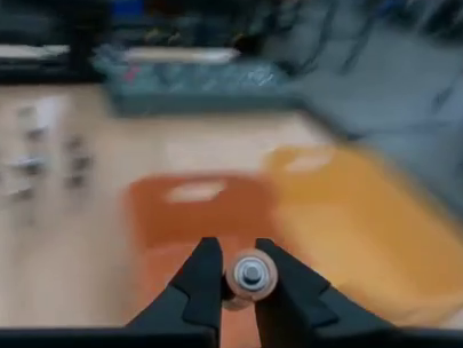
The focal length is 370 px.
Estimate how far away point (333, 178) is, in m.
0.429
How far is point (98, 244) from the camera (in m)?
0.347
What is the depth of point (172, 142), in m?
0.519
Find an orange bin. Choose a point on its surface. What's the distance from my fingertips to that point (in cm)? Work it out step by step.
Where the fingertips would meet: at (239, 251), depth ≈ 10.9 cm
Orange bin: at (380, 242), depth ≈ 39.2 cm
Ahead = object depth - fingertip depth = 39.2 - 10.9 = 28.3 cm
Right of the fingertips ≈ 17.8 cm
Down from the fingertips ≈ 3.8 cm
Distance = √(ahead² + right² + down²) = √(28.3² + 17.8² + 3.8²) = 33.6 cm
